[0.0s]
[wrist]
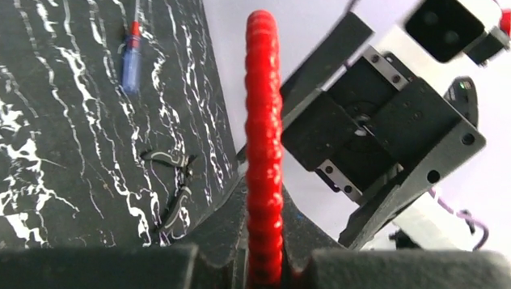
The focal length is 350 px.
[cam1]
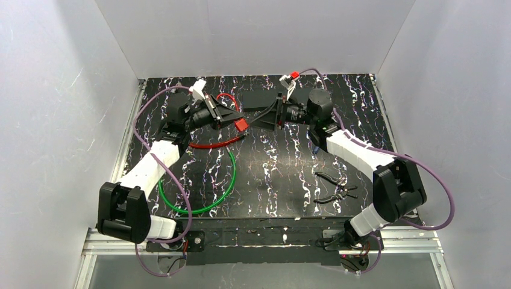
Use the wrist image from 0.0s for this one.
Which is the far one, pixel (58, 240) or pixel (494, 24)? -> In terms of distance to the camera, between pixel (58, 240) and pixel (494, 24) the larger belongs to pixel (58, 240).
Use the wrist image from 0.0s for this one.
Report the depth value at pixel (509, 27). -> The camera is separated from pixel (509, 27) by 22.0 cm.
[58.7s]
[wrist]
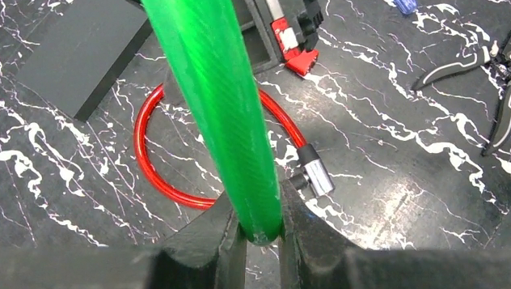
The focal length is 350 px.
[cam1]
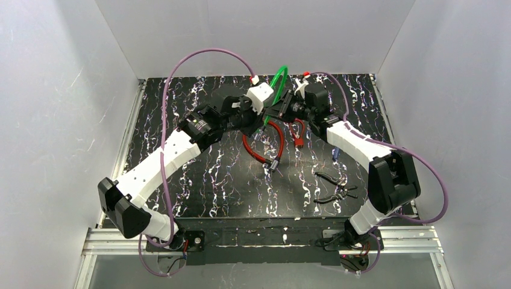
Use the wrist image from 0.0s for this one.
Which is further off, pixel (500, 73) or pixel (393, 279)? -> Of the pair pixel (500, 73) and pixel (393, 279), the one farther out is pixel (500, 73).
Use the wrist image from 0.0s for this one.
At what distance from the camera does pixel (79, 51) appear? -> Pixel (79, 51) appears at a camera distance of 41.1 cm.
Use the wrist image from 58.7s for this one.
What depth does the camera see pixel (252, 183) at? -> From the lens, pixel (252, 183) is about 8.4 cm away.
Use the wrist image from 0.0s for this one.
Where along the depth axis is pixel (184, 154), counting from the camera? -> Relative to the camera, pixel (184, 154) sits at a depth of 61.9 cm.
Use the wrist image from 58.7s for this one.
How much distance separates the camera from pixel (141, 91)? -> The camera is separated from pixel (141, 91) by 45.2 cm.
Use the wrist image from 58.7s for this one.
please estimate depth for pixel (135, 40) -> Looking through the camera, pixel (135, 40) is about 44.8 cm away.
